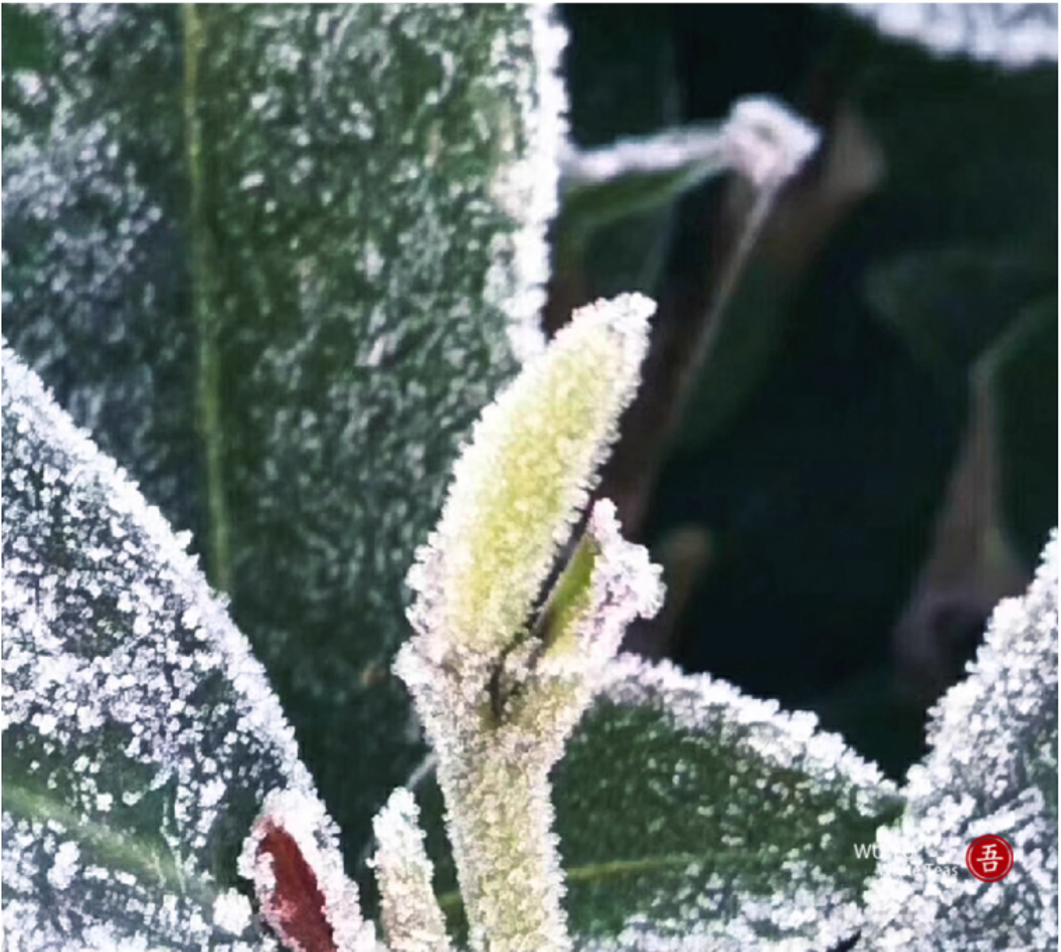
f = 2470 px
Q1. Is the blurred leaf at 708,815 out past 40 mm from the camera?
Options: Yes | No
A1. Yes

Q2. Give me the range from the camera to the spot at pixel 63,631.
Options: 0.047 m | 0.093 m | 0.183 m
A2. 0.093 m

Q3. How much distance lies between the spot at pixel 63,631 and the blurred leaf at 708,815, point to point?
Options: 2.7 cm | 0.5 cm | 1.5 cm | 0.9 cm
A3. 2.7 cm

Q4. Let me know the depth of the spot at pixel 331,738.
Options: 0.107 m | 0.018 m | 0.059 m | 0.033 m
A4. 0.107 m

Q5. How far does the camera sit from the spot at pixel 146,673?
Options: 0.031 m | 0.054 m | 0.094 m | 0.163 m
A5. 0.094 m

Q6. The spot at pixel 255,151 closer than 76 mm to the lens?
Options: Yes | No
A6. No

